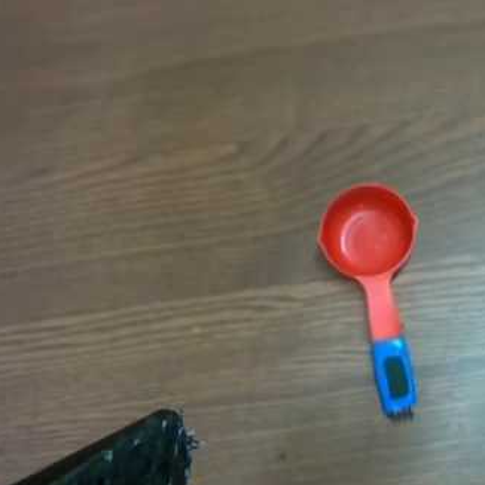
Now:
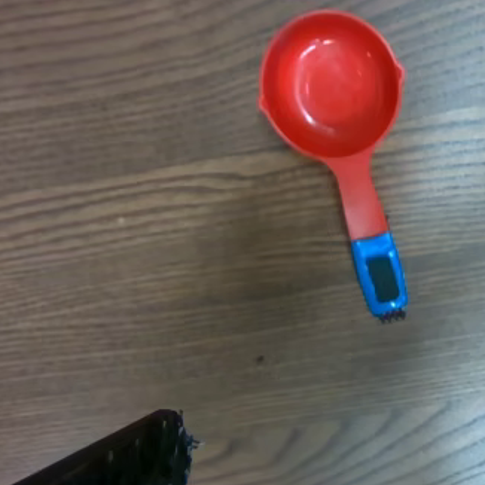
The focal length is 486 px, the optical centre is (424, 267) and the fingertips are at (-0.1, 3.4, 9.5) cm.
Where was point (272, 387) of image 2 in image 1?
out of view
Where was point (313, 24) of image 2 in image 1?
[358, 194]
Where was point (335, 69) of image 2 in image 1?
[369, 224]
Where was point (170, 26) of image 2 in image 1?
[263, 202]
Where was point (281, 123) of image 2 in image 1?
[331, 254]
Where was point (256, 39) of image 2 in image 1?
[318, 211]
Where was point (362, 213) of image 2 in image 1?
[382, 320]
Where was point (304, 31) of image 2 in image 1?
[351, 199]
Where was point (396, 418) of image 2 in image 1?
out of view
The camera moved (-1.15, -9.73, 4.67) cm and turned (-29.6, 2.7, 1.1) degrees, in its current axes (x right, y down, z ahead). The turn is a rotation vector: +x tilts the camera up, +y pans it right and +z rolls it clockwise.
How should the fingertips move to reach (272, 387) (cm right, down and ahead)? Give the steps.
In image 1: out of view, so can't triangulate
Depth by eye ≈ 28.3 cm
Right of the camera = (x − centre x) × depth ÷ focal length = (272 − 424) × 28.3 ÷ 486 = -8.9 cm
Down from the camera = (y − centre y) × depth ÷ focal length = (387 − 267) × 28.3 ÷ 486 = 7.0 cm
From the fingertips = (right, down, depth) − fingertips = (-8.9, 7.0, 28.3) − (-0.1, 3.4, 9.5) = (-8.8, 3.6, 18.8) cm
Between the fingers? no
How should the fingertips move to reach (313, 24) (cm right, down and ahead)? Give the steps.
In image 1: (358, 194)
Lens distortion: small
Corrected for the turn = (358, 194) rotated by (29.6, -2.7, -1.1) degrees = (309, -115)
Disparity in y = -115 − 24 = -139 px
Pixels from centre = -115 − 267 = -382 px
Depth = (focal length × move down − pixels from centre × move ahead) ÷ disparity = (486 × (-9.73) − (-382) × 4.67) ÷ (-139) = (-4728.78 − (-1783.94)) ÷ (-139) = -2944.84 ÷ (-139) = 21.2 cm
Right of the camera = (x − centre x) × depth ÷ focal length = (313 − 424) × 21.2 ÷ 486 = -4.8 cm
Down from the camera = (y − centre y) × depth ÷ focal length = (24 − 267) × 21.2 ÷ 486 = -10.6 cm
From the fingertips = (right, down, depth) − fingertips = (-4.8, -10.6, 21.2) − (-0.1, 3.4, 9.5) = (-4.7, -14.0, 11.7) cm
Between the fingers? no
